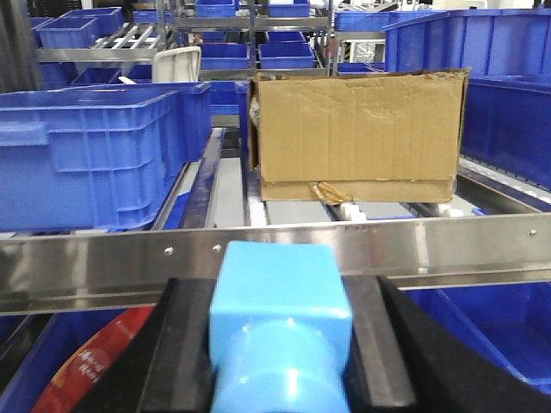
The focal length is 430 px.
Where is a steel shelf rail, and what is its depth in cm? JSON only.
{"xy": [448, 249], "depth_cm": 56.2}
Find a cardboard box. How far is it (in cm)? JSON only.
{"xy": [357, 132], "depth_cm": 64.1}
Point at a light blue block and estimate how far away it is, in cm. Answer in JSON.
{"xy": [277, 285], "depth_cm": 9.4}
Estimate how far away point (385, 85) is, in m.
0.62
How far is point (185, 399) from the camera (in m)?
0.07
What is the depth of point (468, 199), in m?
0.69
